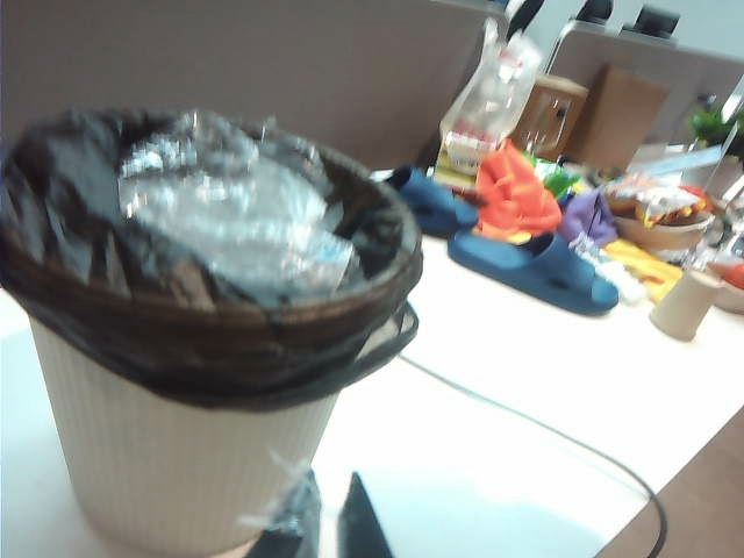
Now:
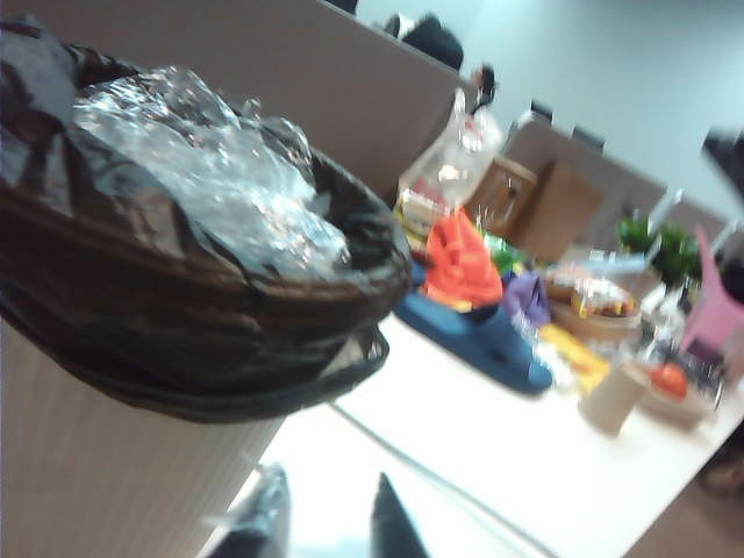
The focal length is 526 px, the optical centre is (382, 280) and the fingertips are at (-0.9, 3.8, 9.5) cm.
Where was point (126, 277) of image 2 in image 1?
[177, 331]
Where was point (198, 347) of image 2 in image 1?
[242, 367]
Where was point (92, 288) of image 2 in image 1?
[156, 343]
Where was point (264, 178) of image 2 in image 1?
[280, 207]
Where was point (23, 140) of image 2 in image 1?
[86, 239]
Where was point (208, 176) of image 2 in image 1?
[232, 218]
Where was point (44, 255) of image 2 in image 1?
[118, 326]
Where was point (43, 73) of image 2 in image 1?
[91, 175]
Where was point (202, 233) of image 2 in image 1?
[227, 285]
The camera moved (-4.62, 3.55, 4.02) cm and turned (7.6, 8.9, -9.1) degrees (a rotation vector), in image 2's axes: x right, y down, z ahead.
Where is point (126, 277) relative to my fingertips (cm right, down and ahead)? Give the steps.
In image 1: (177, 331)
Lens distortion: small
Corrected for the turn = (177, 331) rotated by (-7.6, -8.9, 9.1) degrees = (59, 366)
Parallax in y = 366 - 277 = 89 px
Pixels from centre = 366 - 280 = 86 px
Depth = (focal length × move down - pixels from centre × move ahead) / parallax = (526 × 3.55 - 86 × 4.02) / 89 = (1867.3 - 345.72) / 89 = 1521.58 / 89 = 17.1 cm
Right of the camera = (x - centre x) × depth / focal length = (126 - 382) × 17.1 / 526 = -8.3 cm
Down from the camera = (y - centre y) × depth / focal length = (277 - 280) × 17.1 / 526 = -0.1 cm
From the fingertips = (right, down, depth) - fingertips = (-8.3, -0.1, 17.1) - (-0.9, 3.8, 9.5) = (-7.4, -3.9, 7.6) cm
Between the fingers? no
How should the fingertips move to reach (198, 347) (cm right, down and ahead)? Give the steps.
In image 1: (242, 367)
Lens distortion: small
Corrected for the turn = (242, 367) rotated by (-7.6, -8.9, 9.1) degrees = (125, 415)
Parallax in x = 125 - 198 = -73 px
Pixels from centre = 125 - 382 = -257 px
Depth = (focal length × move right - pixels from centre × move ahead) / parallax = (526 × (-4.62) - (-257) × 4.02) / (-73) = (-2430.12 - (-1033.14)) / (-73) = -1396.98 / (-73) = 19.1 cm
Right of the camera = (x - centre x) × depth / focal length = (198 - 382) × 19.1 / 526 = -6.7 cm
Down from the camera = (y - centre y) × depth / focal length = (347 - 280) × 19.1 / 526 = 2.4 cm
From the fingertips = (right, down, depth) - fingertips = (-6.7, 2.4, 19.1) - (-0.9, 3.8, 9.5) = (-5.8, -1.4, 9.6) cm
Between the fingers? no
